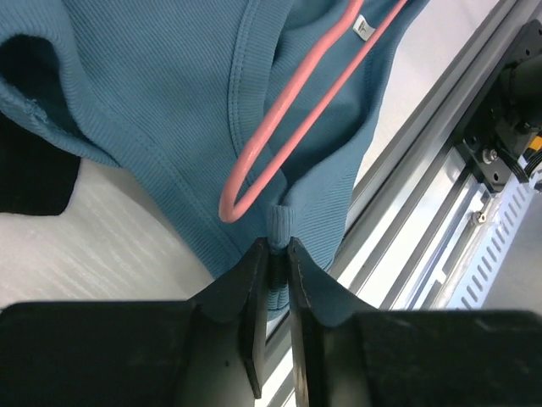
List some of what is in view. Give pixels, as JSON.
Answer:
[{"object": "hanger", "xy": [295, 141]}]

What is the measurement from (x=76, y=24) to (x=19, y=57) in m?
0.026

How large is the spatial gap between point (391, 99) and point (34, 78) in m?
0.219

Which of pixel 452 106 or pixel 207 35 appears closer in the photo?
pixel 207 35

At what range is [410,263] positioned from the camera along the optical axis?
24.0 cm

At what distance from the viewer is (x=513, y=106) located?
0.973ft

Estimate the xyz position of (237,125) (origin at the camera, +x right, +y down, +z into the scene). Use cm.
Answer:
(-1.9, -4.0, 16.9)

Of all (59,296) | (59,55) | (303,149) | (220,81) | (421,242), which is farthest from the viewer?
(421,242)

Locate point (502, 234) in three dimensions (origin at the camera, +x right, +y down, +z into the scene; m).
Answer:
(0.204, 0.027, 0.294)

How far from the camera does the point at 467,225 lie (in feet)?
0.895

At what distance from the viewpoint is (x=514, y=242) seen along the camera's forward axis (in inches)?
11.94

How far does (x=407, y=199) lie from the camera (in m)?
0.245

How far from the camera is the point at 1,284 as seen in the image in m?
0.131

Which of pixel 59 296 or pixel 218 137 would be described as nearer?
pixel 59 296

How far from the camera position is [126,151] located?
0.472 feet

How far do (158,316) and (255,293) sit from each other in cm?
5.5

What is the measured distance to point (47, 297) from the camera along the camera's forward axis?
0.452ft

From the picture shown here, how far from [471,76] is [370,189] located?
0.550 ft
